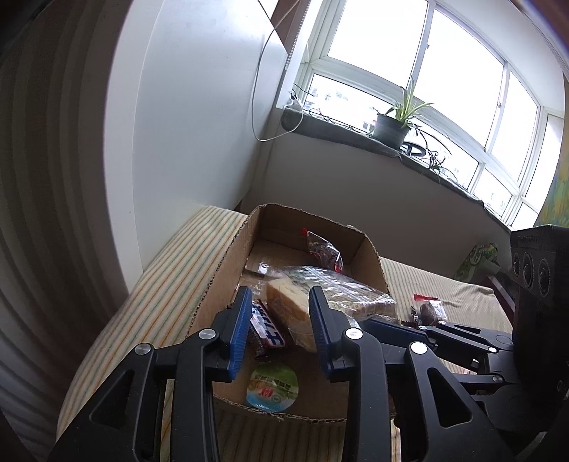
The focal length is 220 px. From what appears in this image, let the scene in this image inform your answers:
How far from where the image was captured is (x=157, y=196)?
22.2cm

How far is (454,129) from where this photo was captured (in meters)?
1.11

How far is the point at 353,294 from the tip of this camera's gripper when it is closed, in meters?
0.09

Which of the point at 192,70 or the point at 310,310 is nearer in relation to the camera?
the point at 310,310

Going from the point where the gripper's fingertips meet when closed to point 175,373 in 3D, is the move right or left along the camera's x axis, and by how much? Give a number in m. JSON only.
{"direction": "left", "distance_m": 0.039}

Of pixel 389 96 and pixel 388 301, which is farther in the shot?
pixel 389 96

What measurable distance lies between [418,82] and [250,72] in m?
1.46

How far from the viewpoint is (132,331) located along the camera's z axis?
6.31 inches

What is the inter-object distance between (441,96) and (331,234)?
1.68m

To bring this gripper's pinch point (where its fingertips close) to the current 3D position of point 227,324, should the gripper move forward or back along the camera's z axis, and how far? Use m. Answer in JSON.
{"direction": "back", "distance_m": 0.045}

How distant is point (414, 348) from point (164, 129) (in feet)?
0.85

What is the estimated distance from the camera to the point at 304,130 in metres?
0.68

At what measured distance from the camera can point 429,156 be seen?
0.63m

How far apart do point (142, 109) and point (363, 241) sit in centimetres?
32.0

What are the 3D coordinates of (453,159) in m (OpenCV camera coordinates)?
(1.374, -0.611, 1.250)

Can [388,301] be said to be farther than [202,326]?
Yes

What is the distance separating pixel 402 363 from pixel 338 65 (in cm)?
157.0

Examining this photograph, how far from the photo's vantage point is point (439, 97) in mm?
1043

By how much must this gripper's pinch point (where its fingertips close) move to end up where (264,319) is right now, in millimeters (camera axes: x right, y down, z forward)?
(-13, 38, 51)

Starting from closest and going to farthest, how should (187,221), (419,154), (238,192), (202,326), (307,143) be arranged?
1. (202,326)
2. (187,221)
3. (238,192)
4. (307,143)
5. (419,154)

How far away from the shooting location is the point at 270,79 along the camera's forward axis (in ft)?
1.58

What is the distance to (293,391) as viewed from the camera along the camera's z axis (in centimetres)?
13.8

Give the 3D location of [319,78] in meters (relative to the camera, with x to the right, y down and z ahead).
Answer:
(0.256, -1.050, 1.159)

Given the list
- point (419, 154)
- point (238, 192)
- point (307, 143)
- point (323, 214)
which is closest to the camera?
point (238, 192)

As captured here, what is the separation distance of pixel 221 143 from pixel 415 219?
77.6 cm

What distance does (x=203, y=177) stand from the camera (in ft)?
1.13

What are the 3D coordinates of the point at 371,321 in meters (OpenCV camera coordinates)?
(0.070, 0.066, 0.150)
